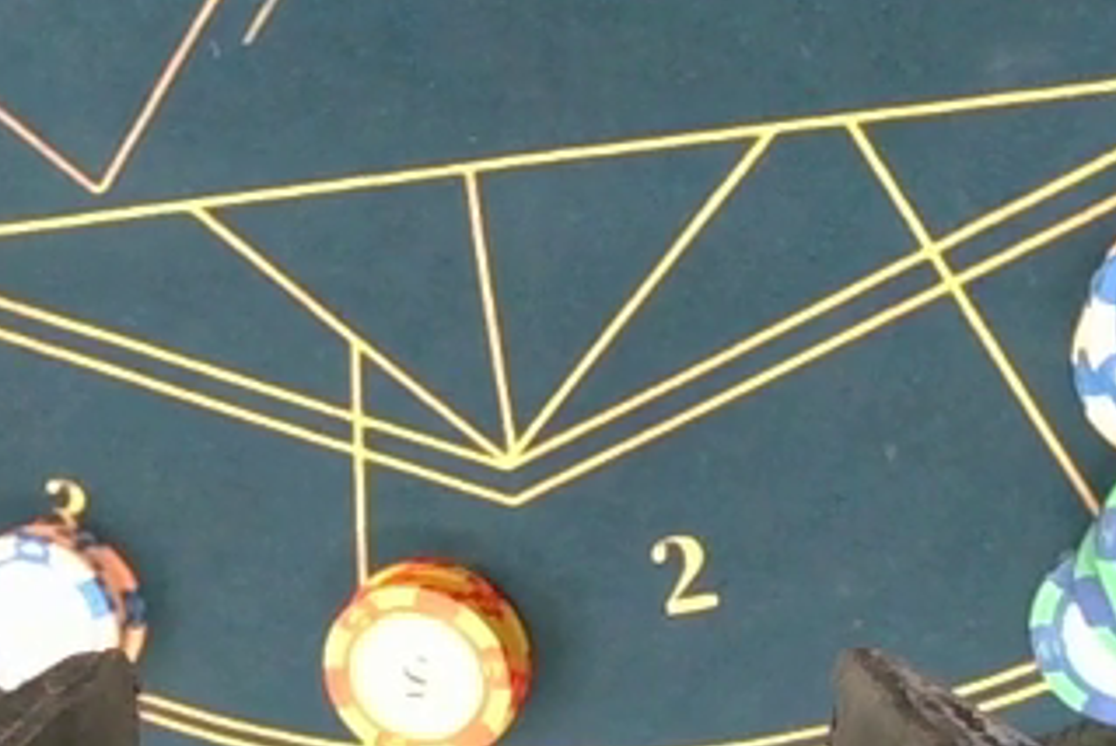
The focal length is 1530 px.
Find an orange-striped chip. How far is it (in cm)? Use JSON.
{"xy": [425, 656], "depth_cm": 31.1}
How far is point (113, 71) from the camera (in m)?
0.309
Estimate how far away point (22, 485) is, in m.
0.349
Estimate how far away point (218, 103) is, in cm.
30.5
